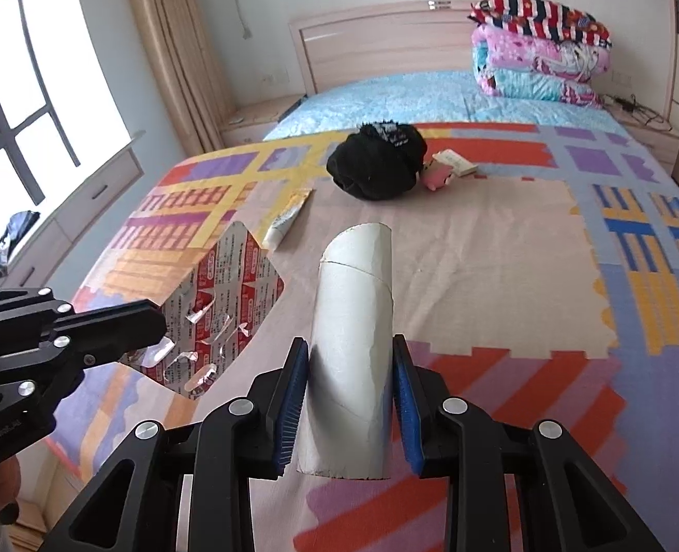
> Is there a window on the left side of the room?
Yes, there is a window on the left.
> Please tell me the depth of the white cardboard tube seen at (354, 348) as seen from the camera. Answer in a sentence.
Relative to the camera, the white cardboard tube seen at (354, 348) sits at a depth of 10.3 cm.
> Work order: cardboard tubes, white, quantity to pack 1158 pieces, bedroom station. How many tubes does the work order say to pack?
1158 pieces
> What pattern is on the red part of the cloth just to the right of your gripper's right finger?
Stripes
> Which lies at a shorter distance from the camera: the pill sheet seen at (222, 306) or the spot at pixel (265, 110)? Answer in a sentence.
The nearer to the camera, of the pill sheet seen at (222, 306) and the spot at pixel (265, 110), is the pill sheet seen at (222, 306).
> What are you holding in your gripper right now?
I am holding a white tube between my two fingers.
